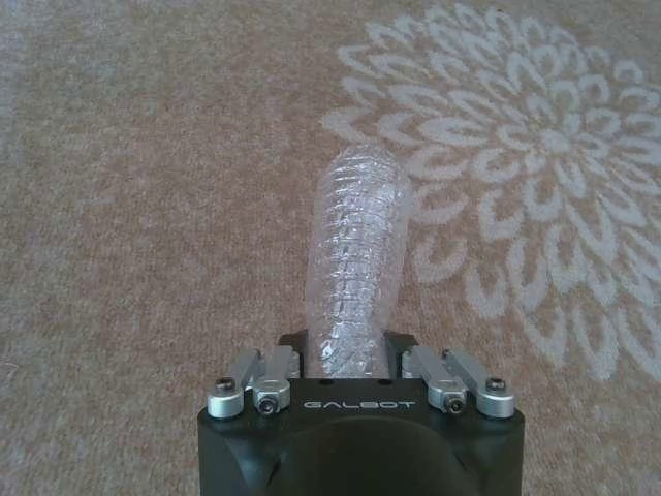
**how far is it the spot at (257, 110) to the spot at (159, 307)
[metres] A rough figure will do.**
Somewhere around 0.18 metres.

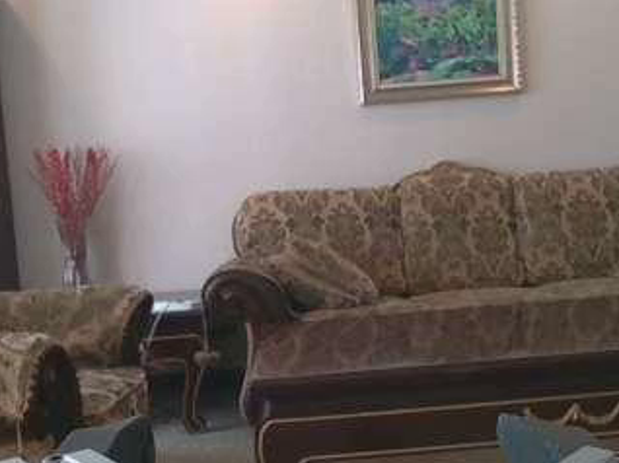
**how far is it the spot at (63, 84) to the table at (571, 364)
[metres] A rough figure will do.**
Somewhere around 2.96 metres.

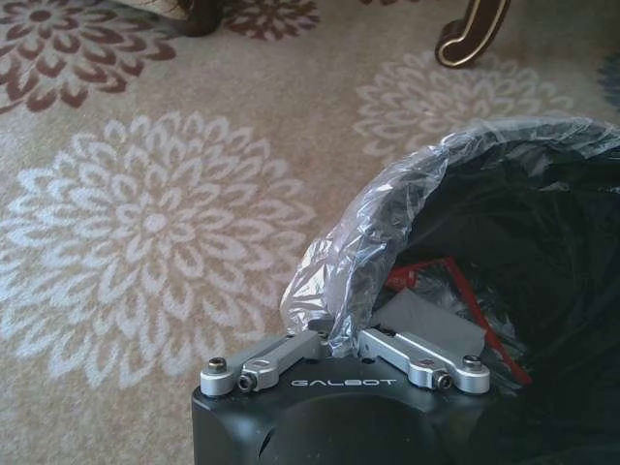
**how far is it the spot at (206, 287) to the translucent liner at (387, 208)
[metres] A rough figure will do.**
Somewhere around 0.40 metres.

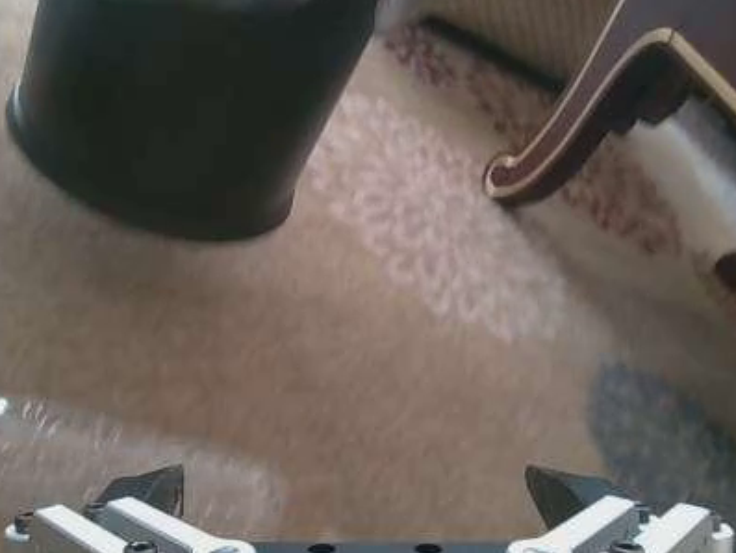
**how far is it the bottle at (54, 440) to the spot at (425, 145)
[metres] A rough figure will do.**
Somewhere around 0.78 metres.

